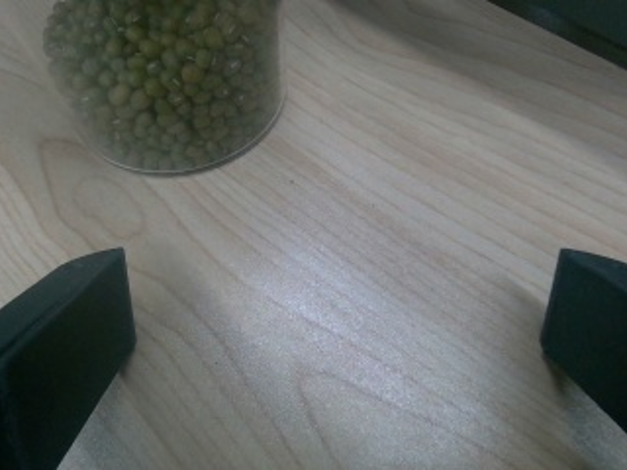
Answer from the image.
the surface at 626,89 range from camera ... 13.0 cm.
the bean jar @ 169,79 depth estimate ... 9.1 cm.
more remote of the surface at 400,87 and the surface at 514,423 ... The surface at 400,87.
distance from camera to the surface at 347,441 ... 8.5 cm.
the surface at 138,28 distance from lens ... 8.2 cm.
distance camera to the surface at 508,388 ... 9.1 cm.
